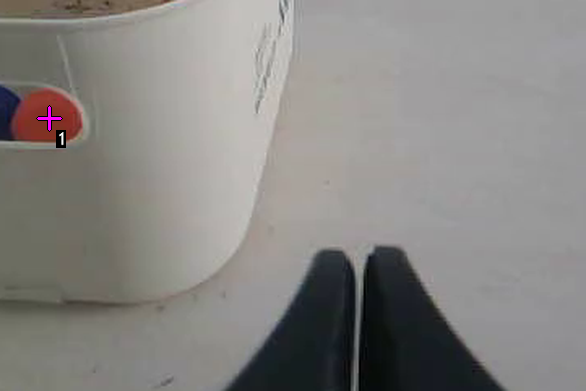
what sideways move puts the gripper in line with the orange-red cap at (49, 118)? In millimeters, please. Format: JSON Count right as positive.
{"right_mm": -148}
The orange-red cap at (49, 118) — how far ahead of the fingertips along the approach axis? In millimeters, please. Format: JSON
{"answer_mm": 257}
